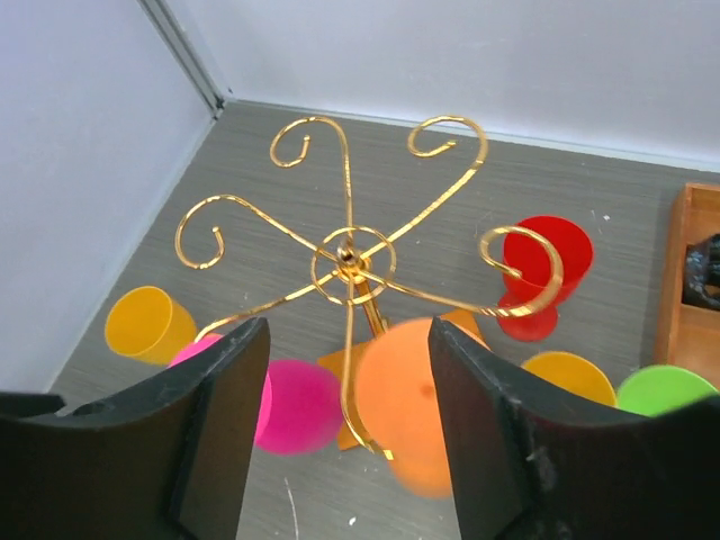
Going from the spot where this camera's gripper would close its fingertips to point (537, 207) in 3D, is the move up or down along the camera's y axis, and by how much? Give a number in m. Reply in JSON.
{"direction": "up", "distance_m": 0.116}

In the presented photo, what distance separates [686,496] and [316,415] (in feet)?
1.09

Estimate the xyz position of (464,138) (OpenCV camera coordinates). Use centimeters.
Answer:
(18.0, -22.3, 72.1)

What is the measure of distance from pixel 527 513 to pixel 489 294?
0.55m

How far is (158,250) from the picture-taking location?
2.466 feet

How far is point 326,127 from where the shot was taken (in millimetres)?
794

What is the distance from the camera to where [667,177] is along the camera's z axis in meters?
0.62

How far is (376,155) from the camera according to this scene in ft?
2.44

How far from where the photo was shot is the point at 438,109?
733mm

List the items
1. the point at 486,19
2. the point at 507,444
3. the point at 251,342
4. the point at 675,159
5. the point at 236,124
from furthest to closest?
the point at 236,124 > the point at 675,159 > the point at 486,19 > the point at 251,342 > the point at 507,444

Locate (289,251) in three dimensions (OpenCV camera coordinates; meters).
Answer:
(-0.101, -0.037, 0.694)

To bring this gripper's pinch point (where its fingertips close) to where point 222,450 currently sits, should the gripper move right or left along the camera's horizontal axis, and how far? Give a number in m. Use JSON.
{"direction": "left", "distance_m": 0.027}

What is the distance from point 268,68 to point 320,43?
0.447 feet

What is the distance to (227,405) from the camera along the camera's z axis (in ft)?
0.33

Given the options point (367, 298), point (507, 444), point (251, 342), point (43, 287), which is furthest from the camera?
point (43, 287)

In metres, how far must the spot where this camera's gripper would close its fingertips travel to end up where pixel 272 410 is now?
0.17

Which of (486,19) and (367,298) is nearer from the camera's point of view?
(367,298)

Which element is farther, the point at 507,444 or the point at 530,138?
the point at 530,138

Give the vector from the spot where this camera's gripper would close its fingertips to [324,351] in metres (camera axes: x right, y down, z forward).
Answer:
(-0.038, 0.088, 0.462)

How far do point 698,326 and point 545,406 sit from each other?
1.899 feet

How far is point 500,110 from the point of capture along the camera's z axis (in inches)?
27.02

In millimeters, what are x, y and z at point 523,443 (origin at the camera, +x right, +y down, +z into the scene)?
(25, 25, 66)

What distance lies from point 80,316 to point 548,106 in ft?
2.75

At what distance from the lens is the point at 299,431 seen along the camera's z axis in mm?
331

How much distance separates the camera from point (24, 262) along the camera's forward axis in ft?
2.16

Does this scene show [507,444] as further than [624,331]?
No

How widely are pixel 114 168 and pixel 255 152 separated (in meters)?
0.24
